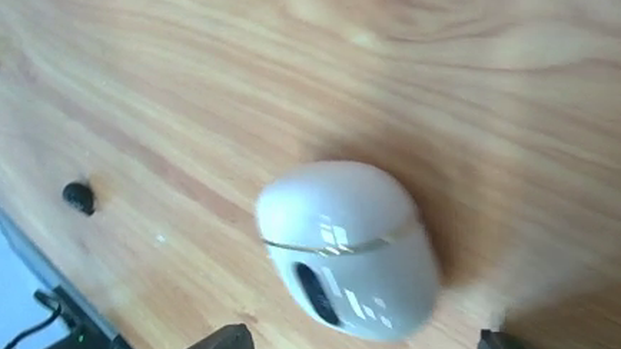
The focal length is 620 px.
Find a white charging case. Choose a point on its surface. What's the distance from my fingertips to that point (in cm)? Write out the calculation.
Where the fingertips would meet: pixel (367, 341), depth ≈ 14.9 cm
White charging case: pixel (341, 226), depth ≈ 13.3 cm
Forward = object depth - fingertip depth = 13.3 - 14.9 = -1.6 cm
Right of the fingertips ≈ -0.5 cm
Down from the fingertips ≈ -2.7 cm
Straight-line distance = √(forward² + right² + down²) = √((-1.6)² + (-0.5)² + (-2.7)²) = 3.2 cm
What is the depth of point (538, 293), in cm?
13.1
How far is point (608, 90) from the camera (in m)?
0.10
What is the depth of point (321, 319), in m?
0.16
